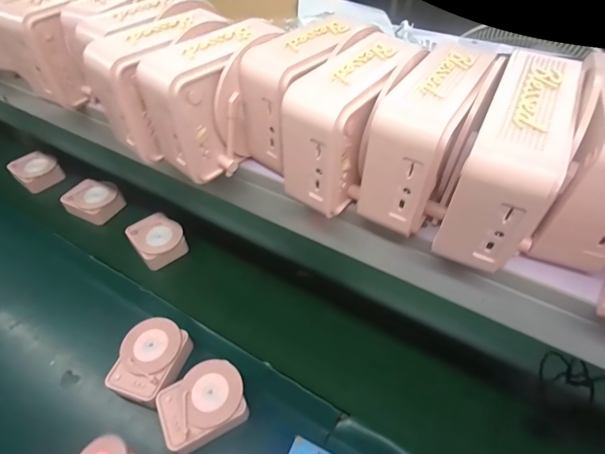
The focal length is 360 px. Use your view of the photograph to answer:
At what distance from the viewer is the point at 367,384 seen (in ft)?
2.676

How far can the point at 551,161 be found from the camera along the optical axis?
0.580ft

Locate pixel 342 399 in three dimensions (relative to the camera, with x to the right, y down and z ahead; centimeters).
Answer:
(9.3, 39.6, 83.5)

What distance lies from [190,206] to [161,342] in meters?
0.394

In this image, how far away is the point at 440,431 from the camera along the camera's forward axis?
2.289ft

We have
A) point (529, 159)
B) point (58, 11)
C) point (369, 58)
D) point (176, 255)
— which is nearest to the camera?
point (529, 159)

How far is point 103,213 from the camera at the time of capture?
0.925 m

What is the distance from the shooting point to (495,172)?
0.621 ft

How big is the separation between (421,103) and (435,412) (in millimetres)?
690

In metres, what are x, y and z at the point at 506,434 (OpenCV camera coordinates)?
(0.346, 0.352, 0.617)

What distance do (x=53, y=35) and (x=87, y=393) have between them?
57.7cm

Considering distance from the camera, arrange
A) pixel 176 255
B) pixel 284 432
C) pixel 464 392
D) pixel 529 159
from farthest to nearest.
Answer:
pixel 176 255, pixel 464 392, pixel 284 432, pixel 529 159

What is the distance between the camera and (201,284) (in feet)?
3.108

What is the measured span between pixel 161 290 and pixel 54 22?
70.1 centimetres

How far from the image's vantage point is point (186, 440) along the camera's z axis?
1.778 feet

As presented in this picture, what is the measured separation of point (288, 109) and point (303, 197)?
6.9 centimetres

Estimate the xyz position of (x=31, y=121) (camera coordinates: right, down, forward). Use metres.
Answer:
(-0.824, -0.322, 1.104)

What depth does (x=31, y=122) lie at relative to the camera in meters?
1.107

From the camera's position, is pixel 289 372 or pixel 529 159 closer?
pixel 529 159

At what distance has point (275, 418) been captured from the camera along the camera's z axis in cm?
60.6

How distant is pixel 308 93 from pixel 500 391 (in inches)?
26.10

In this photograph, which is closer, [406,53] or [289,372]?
[406,53]

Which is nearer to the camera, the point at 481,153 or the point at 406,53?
the point at 481,153
